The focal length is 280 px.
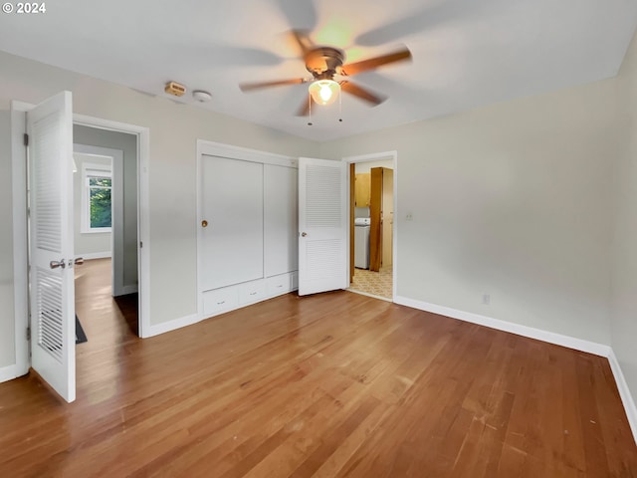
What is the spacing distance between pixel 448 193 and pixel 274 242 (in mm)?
2347

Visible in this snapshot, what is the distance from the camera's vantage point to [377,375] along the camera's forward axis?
7.02 feet

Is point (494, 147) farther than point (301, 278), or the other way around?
point (301, 278)

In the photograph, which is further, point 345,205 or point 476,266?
point 345,205

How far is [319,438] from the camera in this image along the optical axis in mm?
1548

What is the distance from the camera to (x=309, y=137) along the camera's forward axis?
4.34m

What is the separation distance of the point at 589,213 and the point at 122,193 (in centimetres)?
559

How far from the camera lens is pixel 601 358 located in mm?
2387

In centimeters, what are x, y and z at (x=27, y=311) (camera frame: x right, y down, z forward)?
(-221, 55, 215)

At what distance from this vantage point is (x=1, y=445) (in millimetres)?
1475

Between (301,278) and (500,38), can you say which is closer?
(500,38)

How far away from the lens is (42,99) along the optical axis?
2.16 meters

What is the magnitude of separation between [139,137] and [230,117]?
3.41 ft

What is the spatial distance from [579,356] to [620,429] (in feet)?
3.25

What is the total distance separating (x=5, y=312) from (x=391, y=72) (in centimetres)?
343

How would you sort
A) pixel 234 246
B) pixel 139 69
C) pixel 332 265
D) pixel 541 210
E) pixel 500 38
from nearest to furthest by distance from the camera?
1. pixel 500 38
2. pixel 139 69
3. pixel 541 210
4. pixel 234 246
5. pixel 332 265

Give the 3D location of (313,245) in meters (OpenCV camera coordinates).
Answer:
(-0.08, 0.09, 4.15)

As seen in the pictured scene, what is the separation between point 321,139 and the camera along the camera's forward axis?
446cm

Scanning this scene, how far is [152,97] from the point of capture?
8.98 ft

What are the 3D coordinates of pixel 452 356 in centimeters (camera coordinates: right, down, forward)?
(116, 101, 245)

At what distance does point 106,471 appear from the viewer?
1.33 meters

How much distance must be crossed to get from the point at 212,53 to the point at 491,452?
9.86ft

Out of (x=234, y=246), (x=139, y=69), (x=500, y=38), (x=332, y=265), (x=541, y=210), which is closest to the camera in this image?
(x=500, y=38)
